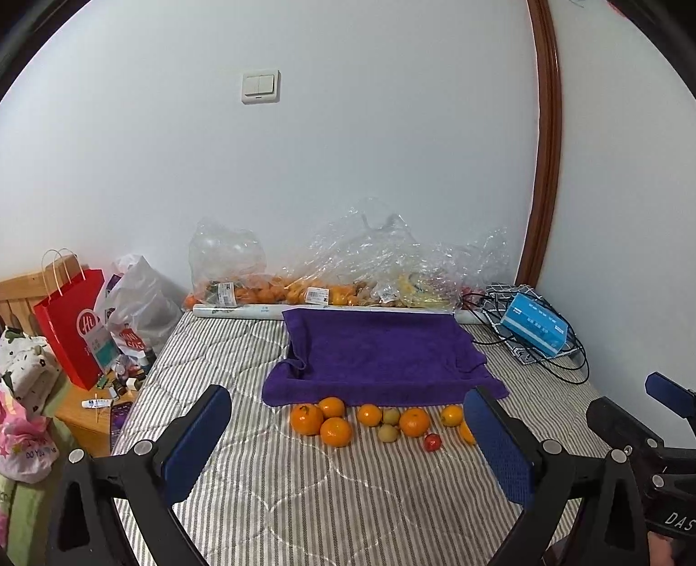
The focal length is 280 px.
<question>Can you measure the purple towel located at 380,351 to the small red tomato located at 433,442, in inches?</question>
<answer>approximately 8.4 in</answer>
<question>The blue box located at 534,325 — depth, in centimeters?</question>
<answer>approximately 50.0 cm</answer>
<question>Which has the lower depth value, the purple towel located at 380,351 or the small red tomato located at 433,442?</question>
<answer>the small red tomato</answer>
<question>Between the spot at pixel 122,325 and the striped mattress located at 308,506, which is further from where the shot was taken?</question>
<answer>the spot at pixel 122,325</answer>
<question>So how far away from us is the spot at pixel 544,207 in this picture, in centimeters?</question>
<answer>approximately 67.1 cm</answer>
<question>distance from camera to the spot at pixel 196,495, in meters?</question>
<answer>approximately 0.220 m</answer>
